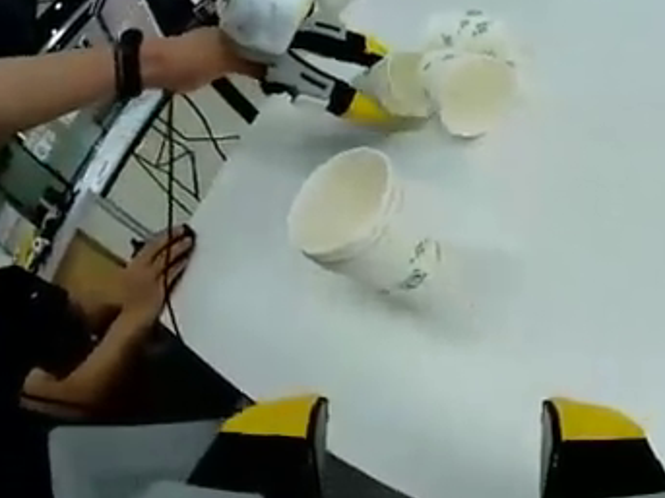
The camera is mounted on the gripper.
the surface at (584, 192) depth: 24.6 centimetres
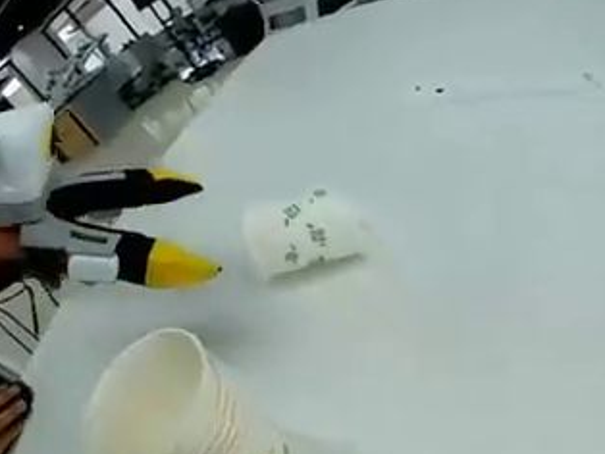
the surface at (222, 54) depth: 438.2 centimetres
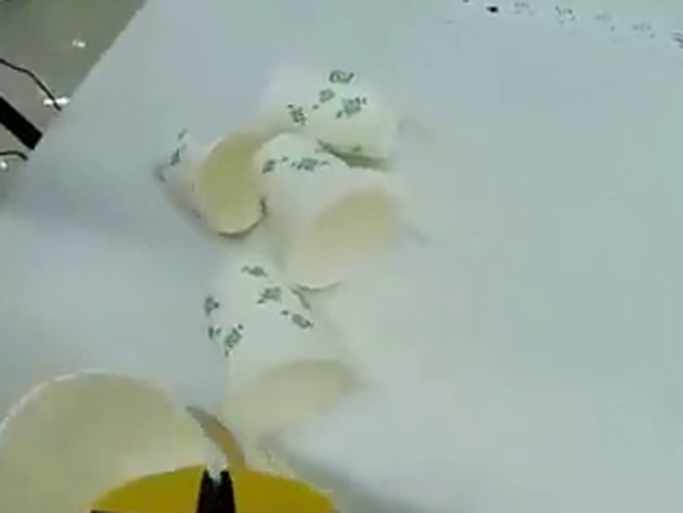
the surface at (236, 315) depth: 23.1 centimetres
